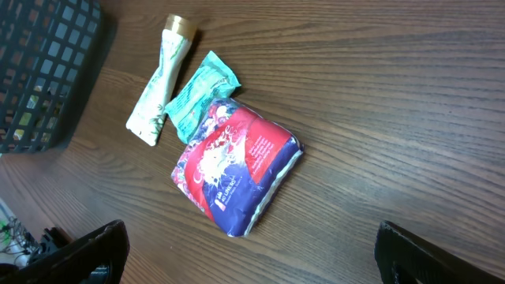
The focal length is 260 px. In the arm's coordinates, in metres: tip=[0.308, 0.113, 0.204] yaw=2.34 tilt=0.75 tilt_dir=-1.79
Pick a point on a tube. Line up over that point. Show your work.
Tube: at (146, 121)
Going straight down, the gripper lands at: (340, 203)
Offset right in the picture ≈ -0.300 m
Offset up in the picture ≈ 0.125 m
Picture right, in the arm's axes = (cos(yaw), sin(yaw)) = (cos(2.34), sin(2.34)) = (-0.696, 0.718)
Picture up, in the arm's axes = (-sin(yaw), cos(yaw)) = (-0.718, -0.696)
Move = offset right × picture right + offset up × picture up = -0.300 × (-0.696, 0.718) + 0.125 × (-0.718, -0.696) = (0.119, -0.302) m
Target = tip + move = (0.308, 0.113) + (0.119, -0.302) = (0.427, -0.189) m
Distance to move = √(0.119² + (-0.302)²) = 0.325 m
Lined up before moving (within 0.02 m)? 0.325 ≥ 0.02, so no
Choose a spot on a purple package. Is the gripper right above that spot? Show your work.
Purple package: at (242, 152)
Going straight down, the gripper lands at: (340, 203)
Offset right in the picture ≈ -0.092 m
Offset up in the picture ≈ 0.054 m
Picture right, in the arm's axes = (cos(yaw), sin(yaw)) = (cos(2.34), sin(2.34)) = (-0.696, 0.718)
Picture up, in the arm's axes = (-sin(yaw), cos(yaw)) = (-0.718, -0.696)
Move = offset right × picture right + offset up × picture up = -0.092 × (-0.696, 0.718) + 0.054 × (-0.718, -0.696) = (0.025, -0.104) m
Target = tip + move = (0.308, 0.113) + (0.025, -0.104) = (0.333, 0.009) m
Distance to move = √(0.025² + (-0.104)²) = 0.107 m
Lined up (within 0.02 m)? 0.107 ≥ 0.02, so no
